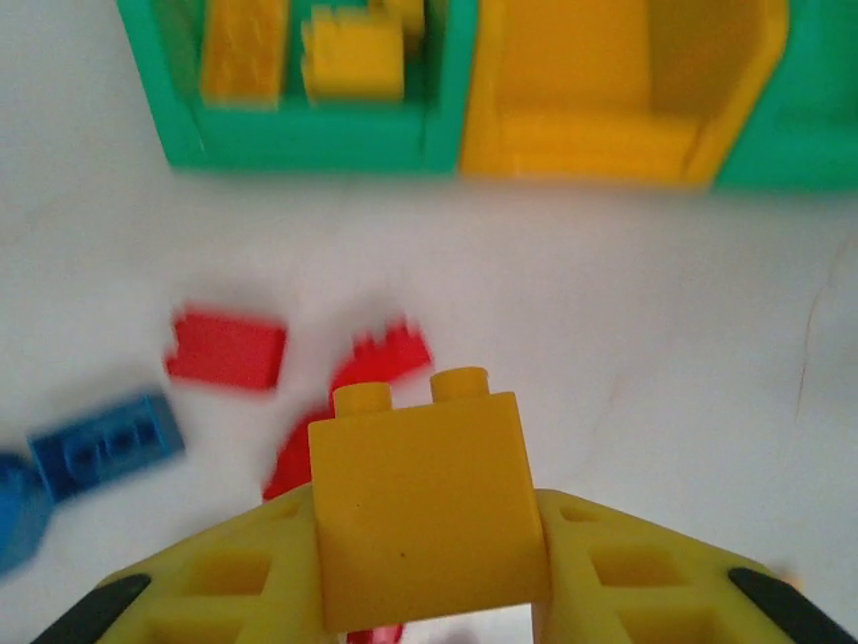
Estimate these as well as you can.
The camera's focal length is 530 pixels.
If you slide a sheet of paper up over the printed photo from its bottom edge, which of the yellow brick at 431,529 or the yellow lego at 246,30 gets hidden first?
The yellow brick

Project the centers of the yellow lego at 246,30 and the yellow brick at 431,529 onto the image's horizontal axis. Which end of the resulting interval, left or right, comes from the yellow brick at 431,529?
Right

If the camera may only move in a straight line, which of the yellow brick at 431,529 or the yellow lego at 246,30 is the shorter trip to bump?
The yellow brick

From the camera's view, the space between the yellow brick at 431,529 and the yellow lego at 246,30 lies on which side of the yellow brick at 431,529, right or left?
Left

